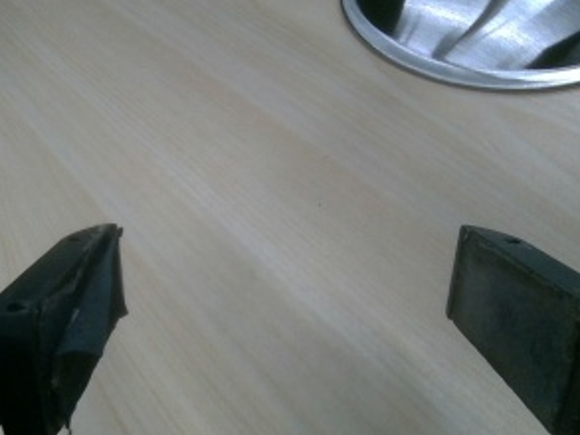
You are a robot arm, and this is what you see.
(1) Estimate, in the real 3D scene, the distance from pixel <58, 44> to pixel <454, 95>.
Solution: Roughly 8.1 inches.
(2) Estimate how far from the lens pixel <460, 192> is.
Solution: That's 6.5 inches.
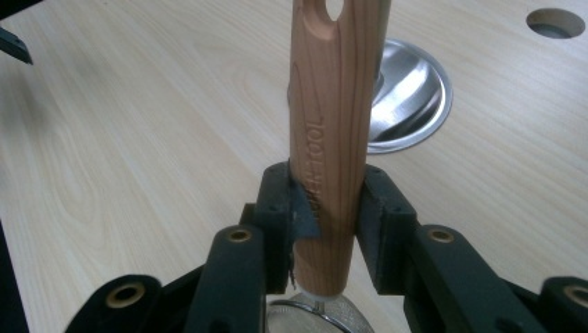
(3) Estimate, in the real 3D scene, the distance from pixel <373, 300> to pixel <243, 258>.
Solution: Roughly 6.3 inches.
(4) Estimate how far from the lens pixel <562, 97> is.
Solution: That's 10.0 inches.
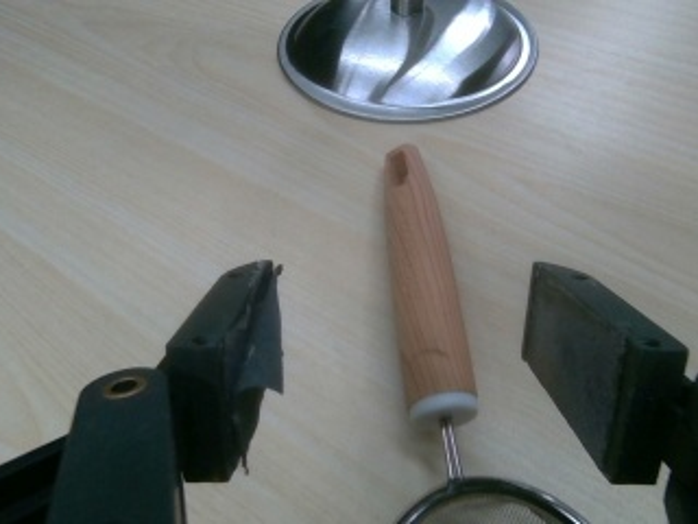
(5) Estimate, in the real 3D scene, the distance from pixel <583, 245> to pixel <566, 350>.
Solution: Roughly 4.6 inches.
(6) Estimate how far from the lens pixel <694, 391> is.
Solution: That's 2.5 inches.
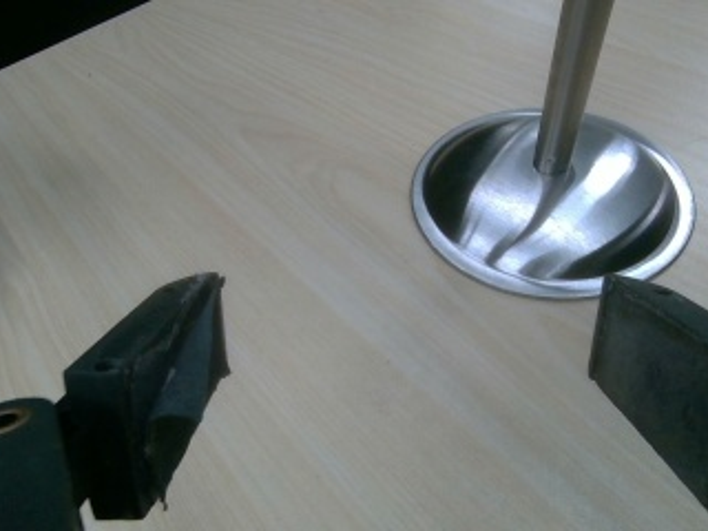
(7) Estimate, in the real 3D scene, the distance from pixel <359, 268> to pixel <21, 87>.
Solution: Roughly 14.8 inches.
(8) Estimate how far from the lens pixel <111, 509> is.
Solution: That's 2.7 inches.
